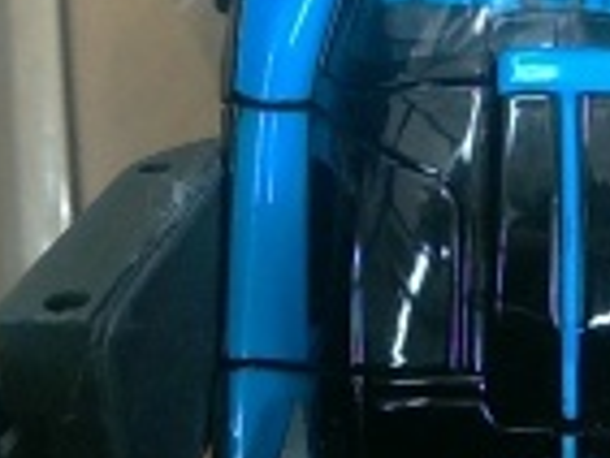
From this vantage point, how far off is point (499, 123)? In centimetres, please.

about 7.9 cm

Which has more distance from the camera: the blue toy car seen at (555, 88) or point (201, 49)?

point (201, 49)

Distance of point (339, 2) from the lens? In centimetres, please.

about 8.7 cm

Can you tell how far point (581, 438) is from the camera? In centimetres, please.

about 7.7 cm

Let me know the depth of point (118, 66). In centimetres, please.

about 23.2 cm

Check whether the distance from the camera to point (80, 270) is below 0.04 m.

no

